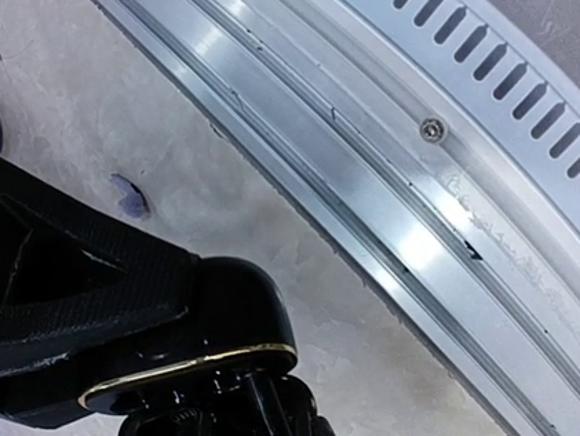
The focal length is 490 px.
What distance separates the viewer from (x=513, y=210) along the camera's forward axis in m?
0.191

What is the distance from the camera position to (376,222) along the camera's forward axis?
223 millimetres

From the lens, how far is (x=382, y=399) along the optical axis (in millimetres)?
255

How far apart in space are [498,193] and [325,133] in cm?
8.2

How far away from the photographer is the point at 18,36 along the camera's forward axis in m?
0.304

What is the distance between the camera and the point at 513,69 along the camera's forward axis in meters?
0.173

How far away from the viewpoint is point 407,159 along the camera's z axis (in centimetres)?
20.6

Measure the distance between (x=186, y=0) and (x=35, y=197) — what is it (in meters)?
0.154

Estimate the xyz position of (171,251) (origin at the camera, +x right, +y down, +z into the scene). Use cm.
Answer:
(-2.8, 0.8, 11.2)

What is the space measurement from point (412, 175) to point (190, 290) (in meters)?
0.131

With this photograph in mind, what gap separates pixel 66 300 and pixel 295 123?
0.491 ft

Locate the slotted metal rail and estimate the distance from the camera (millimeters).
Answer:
[466, 140], 191 millimeters

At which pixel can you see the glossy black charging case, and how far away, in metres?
[219, 322], 0.105 metres

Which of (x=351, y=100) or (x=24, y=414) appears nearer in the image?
(x=24, y=414)

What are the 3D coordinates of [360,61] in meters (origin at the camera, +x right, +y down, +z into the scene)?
(0.031, -0.066, 0.200)

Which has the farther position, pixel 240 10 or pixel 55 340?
pixel 240 10

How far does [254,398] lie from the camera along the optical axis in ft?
0.331

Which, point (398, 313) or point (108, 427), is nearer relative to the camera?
point (398, 313)

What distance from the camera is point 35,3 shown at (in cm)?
28.5
